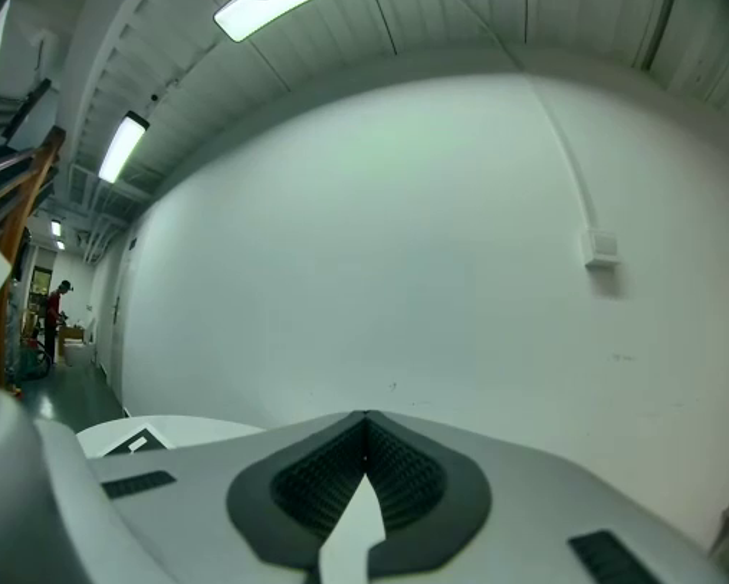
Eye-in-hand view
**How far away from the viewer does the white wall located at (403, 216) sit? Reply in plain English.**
The camera sees the white wall located at (403, 216) at a depth of 25.6 in.

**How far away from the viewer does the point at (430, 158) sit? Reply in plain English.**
The camera sees the point at (430, 158) at a depth of 26.1 in.

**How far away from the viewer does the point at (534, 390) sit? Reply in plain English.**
The camera sees the point at (534, 390) at a depth of 16.2 in.

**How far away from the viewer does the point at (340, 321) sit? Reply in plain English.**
The camera sees the point at (340, 321) at a depth of 25.4 in.

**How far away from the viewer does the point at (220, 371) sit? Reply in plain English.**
The camera sees the point at (220, 371) at a depth of 31.5 in.

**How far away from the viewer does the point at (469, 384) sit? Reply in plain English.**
The camera sees the point at (469, 384) at a depth of 18.7 in.

